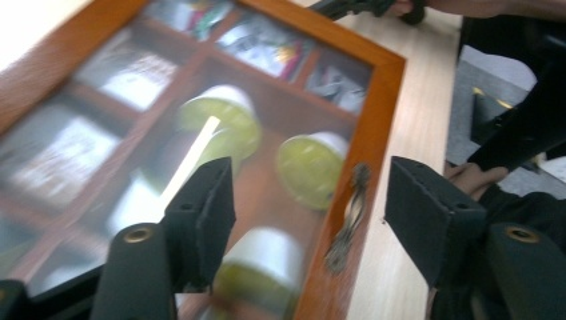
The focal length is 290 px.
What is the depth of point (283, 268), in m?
0.144
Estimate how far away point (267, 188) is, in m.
0.177
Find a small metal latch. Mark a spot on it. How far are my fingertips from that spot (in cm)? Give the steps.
Where the fingertips would meet: at (307, 179), depth ≈ 11.4 cm
Small metal latch: at (347, 219), depth ≈ 15.4 cm
Forward = object depth - fingertip depth = 15.4 - 11.4 = 4.0 cm
Right of the fingertips ≈ 2.5 cm
Down from the fingertips ≈ 2.4 cm
Total distance = √(forward² + right² + down²) = √(4.0² + 2.5² + 2.4²) = 5.3 cm
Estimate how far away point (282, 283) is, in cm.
13.9
